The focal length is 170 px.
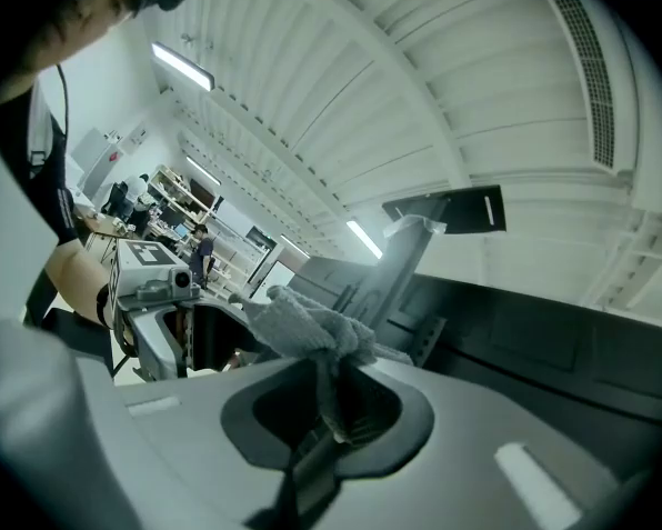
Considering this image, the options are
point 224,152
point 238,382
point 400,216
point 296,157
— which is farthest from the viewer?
point 224,152

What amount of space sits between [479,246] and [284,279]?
8.351 feet

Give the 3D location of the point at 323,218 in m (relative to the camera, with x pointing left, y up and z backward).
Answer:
(0.144, 0.923, -3.243)

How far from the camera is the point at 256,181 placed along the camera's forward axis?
316.8 centimetres

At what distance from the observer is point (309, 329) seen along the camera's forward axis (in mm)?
94

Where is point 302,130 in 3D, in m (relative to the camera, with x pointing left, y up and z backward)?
(0.319, 1.501, -1.571)

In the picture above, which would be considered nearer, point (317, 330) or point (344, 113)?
point (317, 330)

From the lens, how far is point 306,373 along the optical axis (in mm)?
87

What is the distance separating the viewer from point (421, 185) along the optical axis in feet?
4.56

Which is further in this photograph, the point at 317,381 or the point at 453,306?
the point at 453,306

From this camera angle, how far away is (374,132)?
1.21 m

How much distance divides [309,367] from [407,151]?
1643mm

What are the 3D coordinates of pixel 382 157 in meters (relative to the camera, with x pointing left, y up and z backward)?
(-0.483, 1.017, -1.386)

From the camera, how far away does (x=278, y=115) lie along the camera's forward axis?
4.907ft

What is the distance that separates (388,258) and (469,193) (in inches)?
7.44

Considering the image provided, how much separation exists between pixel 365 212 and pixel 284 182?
63.44 inches

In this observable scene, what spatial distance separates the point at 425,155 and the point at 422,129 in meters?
0.22

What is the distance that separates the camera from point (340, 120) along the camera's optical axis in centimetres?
125.8

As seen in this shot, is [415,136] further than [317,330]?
Yes

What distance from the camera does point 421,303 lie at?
28.8 centimetres

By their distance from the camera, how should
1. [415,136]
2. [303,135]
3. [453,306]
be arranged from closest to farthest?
[453,306], [415,136], [303,135]

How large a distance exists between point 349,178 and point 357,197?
11.92 inches

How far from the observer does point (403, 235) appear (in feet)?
0.88
